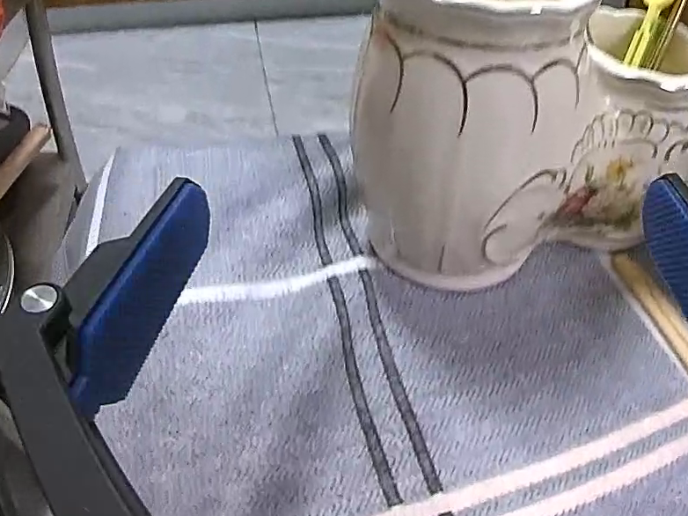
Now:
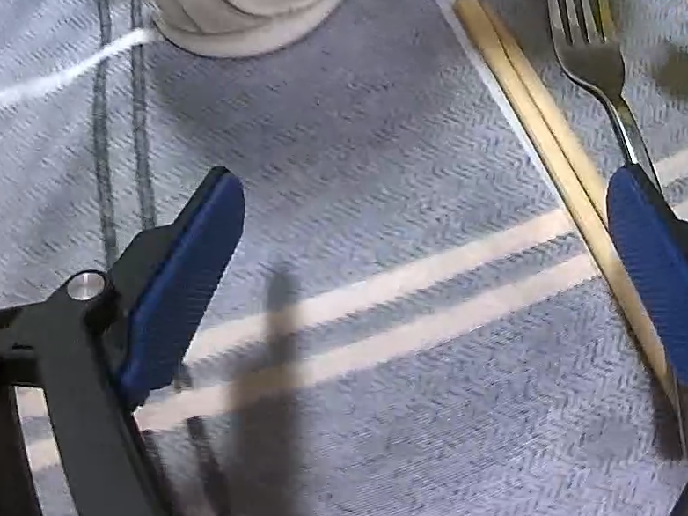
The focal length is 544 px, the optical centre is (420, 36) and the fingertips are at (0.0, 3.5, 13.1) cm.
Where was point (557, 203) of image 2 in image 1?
out of view
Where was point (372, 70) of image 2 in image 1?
[563, 307]
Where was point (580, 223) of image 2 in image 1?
out of view
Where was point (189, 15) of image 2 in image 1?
[442, 259]
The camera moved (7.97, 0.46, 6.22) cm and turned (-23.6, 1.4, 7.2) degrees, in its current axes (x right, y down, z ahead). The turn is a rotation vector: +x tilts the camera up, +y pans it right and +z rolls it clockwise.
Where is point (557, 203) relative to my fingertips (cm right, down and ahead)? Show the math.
Same point in image 1: out of view, so can't triangulate
Depth by eye ≈ 14.1 cm
Right of the camera ≈ 3.8 cm
Down from the camera ≈ 4.6 cm
Offset = (right, down, depth) − fingertips = (3.8, 4.6, 14.1) − (0.0, 3.5, 13.1) = (3.8, 1.1, 1.0) cm
Between the fingers? maybe
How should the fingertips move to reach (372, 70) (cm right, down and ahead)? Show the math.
Same point in image 1: (563, 307)
Lens distortion: too large to triangulate
Depth by eye ≈ 17.3 cm
Right of the camera = (x − centre x) × depth ÷ focal length = (372 − 420) × 17.3 ÷ 544 = -1.5 cm
Down from the camera = (y − centre y) × depth ÷ focal length = (70 − 36) × 17.3 ÷ 544 = 1.1 cm
Offset = (right, down, depth) − fingertips = (-1.5, 1.1, 17.3) − (0.0, 3.5, 13.1) = (-1.5, -2.4, 4.2) cm
Between the fingers? no
